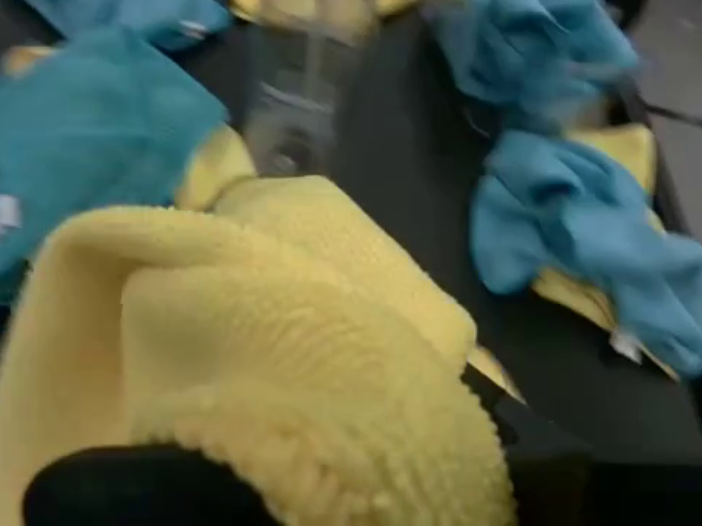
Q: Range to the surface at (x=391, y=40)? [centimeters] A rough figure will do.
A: 55 centimeters from the camera.
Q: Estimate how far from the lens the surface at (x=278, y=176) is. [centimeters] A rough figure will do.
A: 38 centimeters or so.
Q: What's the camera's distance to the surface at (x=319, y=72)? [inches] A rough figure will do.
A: 12 inches.
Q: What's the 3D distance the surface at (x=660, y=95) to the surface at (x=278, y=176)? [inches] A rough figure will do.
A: They're about 99 inches apart.
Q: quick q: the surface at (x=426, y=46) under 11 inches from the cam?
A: no
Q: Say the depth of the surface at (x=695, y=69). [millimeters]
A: I'd say 2409 millimeters.
